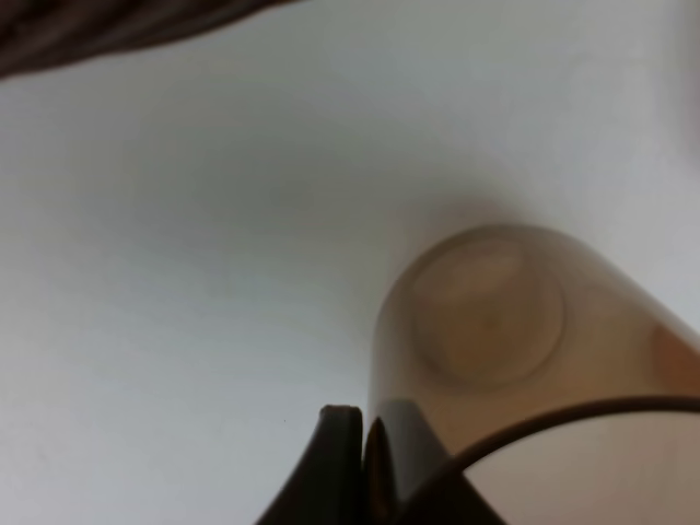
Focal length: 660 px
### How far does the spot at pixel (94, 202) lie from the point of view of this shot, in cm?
approximately 15.1 centimetres

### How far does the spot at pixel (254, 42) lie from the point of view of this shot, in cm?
approximately 14.6 centimetres

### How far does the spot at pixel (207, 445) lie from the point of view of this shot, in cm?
approximately 17.6 centimetres

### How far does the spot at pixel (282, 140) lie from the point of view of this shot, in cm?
approximately 15.4 centimetres

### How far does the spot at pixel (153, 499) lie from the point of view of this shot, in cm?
approximately 17.8 centimetres

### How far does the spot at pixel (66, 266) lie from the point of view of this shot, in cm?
approximately 15.4 centimetres

